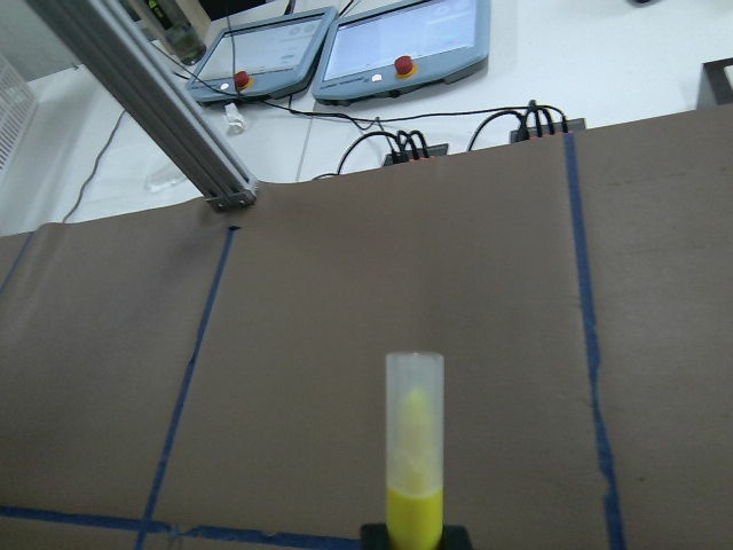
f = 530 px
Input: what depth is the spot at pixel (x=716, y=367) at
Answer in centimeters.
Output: Around 38.6 centimeters
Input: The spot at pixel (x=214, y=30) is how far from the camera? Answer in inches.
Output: Around 47.1 inches
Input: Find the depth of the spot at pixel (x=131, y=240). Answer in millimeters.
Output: Around 731 millimeters
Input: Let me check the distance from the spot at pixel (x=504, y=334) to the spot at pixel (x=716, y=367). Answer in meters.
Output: Around 0.156 meters
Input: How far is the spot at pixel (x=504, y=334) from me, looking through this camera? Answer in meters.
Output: Around 0.460 meters
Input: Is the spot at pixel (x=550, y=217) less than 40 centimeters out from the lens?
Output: No
